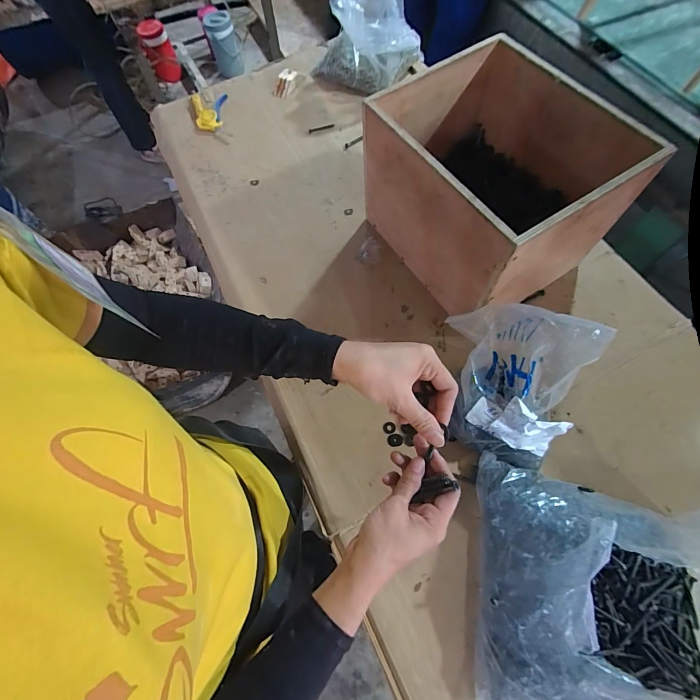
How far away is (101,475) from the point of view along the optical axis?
187 millimetres

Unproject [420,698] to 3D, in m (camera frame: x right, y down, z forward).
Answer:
(0.084, 0.420, 0.436)

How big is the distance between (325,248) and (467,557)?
57.0 centimetres

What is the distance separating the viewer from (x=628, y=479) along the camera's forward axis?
0.524 meters

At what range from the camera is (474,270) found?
505mm

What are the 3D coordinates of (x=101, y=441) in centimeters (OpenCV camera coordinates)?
(-13.1, 4.8, 19.0)

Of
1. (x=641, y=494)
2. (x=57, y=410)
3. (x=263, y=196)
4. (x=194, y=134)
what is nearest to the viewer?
(x=57, y=410)

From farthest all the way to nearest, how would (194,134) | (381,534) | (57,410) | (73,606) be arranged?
1. (194,134)
2. (381,534)
3. (57,410)
4. (73,606)

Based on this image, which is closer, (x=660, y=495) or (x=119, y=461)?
(x=119, y=461)

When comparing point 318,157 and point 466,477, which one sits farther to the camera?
point 318,157

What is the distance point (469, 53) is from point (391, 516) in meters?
0.650

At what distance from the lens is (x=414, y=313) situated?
64.6cm

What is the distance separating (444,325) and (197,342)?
0.425m

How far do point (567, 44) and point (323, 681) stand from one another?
1.581m

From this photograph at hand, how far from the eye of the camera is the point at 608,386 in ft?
1.911

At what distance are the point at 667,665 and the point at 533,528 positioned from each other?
0.206m

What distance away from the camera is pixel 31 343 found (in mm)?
181

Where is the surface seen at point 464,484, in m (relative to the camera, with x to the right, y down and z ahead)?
(0.168, 0.199, 0.533)

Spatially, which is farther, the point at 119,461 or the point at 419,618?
the point at 419,618

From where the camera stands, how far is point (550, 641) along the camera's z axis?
0.392 metres

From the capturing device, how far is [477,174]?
0.664 metres

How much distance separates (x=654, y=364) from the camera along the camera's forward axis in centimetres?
58.8

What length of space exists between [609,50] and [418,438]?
1.361 metres
